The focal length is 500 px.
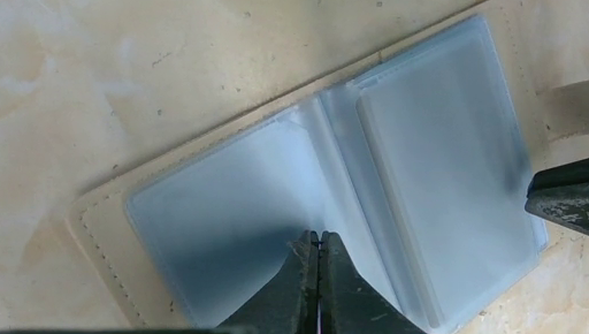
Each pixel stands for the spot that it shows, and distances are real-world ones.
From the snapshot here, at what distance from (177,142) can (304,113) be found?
0.04 metres

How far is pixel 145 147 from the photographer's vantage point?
5.31 inches

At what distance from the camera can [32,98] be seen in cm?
12.3

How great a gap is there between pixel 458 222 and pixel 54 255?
5.01 inches

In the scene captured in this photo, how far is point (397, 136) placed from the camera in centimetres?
16.1

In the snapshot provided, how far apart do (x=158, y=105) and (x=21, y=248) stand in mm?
49

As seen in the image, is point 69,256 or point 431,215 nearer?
point 69,256

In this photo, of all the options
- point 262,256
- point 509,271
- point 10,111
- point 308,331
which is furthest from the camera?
point 509,271

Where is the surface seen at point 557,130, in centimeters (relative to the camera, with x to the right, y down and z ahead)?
(10.6, -1.5, 19.4)

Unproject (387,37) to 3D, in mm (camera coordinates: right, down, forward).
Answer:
(30, -42, 160)

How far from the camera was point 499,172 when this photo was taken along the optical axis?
0.588 ft

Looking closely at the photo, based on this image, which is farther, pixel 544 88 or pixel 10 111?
pixel 544 88

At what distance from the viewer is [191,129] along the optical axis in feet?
0.46

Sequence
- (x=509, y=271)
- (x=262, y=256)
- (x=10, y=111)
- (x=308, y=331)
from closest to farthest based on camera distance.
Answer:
(x=308, y=331), (x=10, y=111), (x=262, y=256), (x=509, y=271)

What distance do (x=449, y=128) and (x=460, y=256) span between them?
0.05 m

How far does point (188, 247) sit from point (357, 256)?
0.05 meters

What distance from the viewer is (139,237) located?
0.14 m

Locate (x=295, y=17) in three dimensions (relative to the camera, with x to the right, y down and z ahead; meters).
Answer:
(0.000, -0.044, 0.147)

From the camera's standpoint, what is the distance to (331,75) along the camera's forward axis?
0.15 meters

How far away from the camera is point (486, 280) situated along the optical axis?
181 mm

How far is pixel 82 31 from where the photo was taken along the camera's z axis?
126 mm

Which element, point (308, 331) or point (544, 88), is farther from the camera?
point (544, 88)
